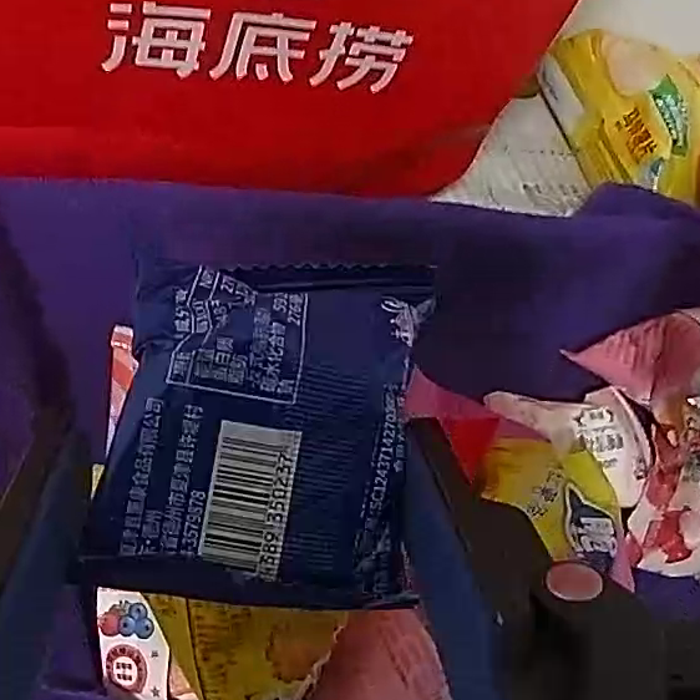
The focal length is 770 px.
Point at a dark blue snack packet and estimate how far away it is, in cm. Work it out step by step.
Pixel: (255, 452)
Edges: (121, 415), (403, 442)
Size in the image = √((403 - 121)² + (442 - 415)²) = 283 px
Actual size ≈ 4.4 cm
Depth = focal length · actual size / size in the image = 770 · 4.4 / 283 = 12.0 cm
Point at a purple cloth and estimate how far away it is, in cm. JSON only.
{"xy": [0, 295], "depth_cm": 22.2}
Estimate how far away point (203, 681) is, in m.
0.150
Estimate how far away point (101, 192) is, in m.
0.248
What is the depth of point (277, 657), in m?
0.153
